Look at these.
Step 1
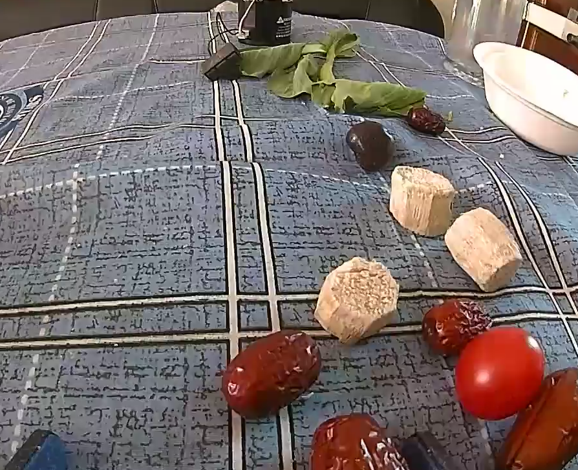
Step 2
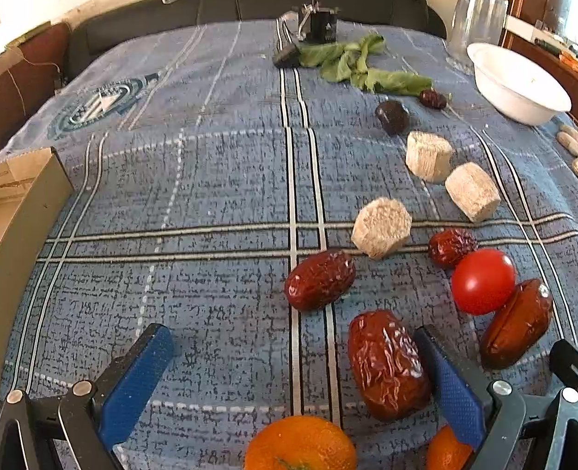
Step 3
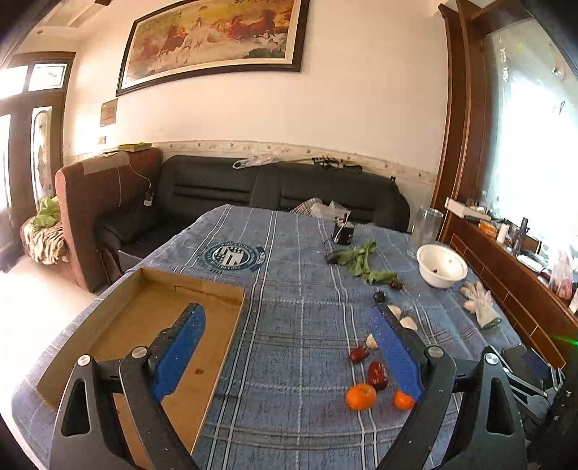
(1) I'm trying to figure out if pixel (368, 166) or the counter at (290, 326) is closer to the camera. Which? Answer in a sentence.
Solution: Comparing pixel (368, 166) with the counter at (290, 326), the nearer to the camera is the counter at (290, 326).
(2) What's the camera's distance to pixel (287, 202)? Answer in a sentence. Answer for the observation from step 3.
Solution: In camera coordinates, pixel (287, 202) has a depth of 1398 mm.
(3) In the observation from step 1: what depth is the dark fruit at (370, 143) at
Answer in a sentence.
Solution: The camera is separated from the dark fruit at (370, 143) by 207 mm.
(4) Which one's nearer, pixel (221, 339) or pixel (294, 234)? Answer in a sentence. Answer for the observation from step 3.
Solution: Out of pixel (221, 339) and pixel (294, 234), closest to the camera is pixel (221, 339).
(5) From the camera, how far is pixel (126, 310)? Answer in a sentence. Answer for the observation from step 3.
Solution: The camera is separated from pixel (126, 310) by 278 mm.
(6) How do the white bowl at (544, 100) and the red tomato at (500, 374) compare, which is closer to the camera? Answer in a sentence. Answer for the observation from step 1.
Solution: Of the red tomato at (500, 374) and the white bowl at (544, 100), the one nearer the lens is the red tomato.
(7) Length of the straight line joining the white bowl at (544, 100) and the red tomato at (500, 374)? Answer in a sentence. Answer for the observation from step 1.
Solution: The red tomato at (500, 374) lies at a distance from the white bowl at (544, 100) of about 356 mm.
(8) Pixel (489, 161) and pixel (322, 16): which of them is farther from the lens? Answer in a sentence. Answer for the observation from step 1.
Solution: Depth comparison of pixel (489, 161) and pixel (322, 16): the farther is pixel (322, 16).
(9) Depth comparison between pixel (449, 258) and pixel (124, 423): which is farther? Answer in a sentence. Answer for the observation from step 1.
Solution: Depth comparison of pixel (449, 258) and pixel (124, 423): the farther is pixel (449, 258).
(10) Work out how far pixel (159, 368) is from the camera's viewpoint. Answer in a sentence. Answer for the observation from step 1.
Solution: Along the camera's viewing axis, pixel (159, 368) is 118 mm out.
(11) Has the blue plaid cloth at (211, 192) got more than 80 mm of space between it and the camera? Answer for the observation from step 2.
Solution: yes
